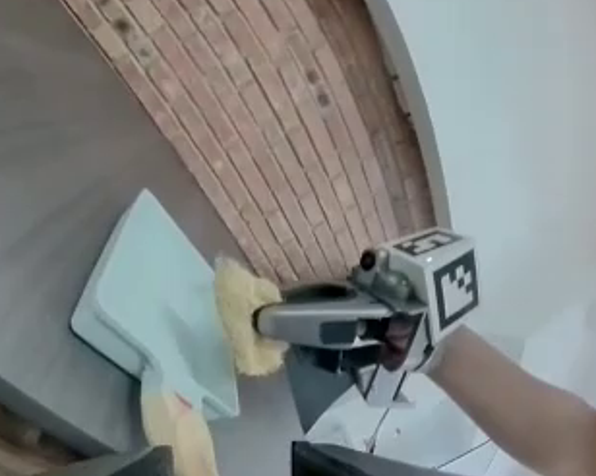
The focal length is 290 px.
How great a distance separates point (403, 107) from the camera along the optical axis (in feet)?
2.97

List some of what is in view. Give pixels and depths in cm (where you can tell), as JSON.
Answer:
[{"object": "sponge", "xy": [242, 316], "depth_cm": 20.2}, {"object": "pan", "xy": [149, 300]}]

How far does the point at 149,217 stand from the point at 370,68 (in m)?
0.83

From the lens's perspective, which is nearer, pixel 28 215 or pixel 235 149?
pixel 28 215

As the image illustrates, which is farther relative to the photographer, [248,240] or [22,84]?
[248,240]

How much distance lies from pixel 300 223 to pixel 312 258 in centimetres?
14.0

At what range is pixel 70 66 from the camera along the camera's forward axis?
1.193 ft

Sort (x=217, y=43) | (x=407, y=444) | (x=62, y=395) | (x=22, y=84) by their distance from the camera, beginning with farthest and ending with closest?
(x=407, y=444), (x=217, y=43), (x=22, y=84), (x=62, y=395)

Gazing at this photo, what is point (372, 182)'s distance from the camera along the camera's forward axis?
99.5 cm

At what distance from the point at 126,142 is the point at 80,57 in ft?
0.75

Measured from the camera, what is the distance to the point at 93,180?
25.7cm

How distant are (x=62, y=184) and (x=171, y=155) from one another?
53.7 cm

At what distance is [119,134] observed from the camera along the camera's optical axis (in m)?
0.41

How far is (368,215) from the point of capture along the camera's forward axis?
1.04 m

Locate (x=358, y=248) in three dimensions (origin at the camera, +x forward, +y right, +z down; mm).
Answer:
(1078, 219, 35)

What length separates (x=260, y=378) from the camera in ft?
1.45

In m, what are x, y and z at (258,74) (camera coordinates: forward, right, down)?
(0.771, -0.090, -0.445)

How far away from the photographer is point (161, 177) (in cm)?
51.3
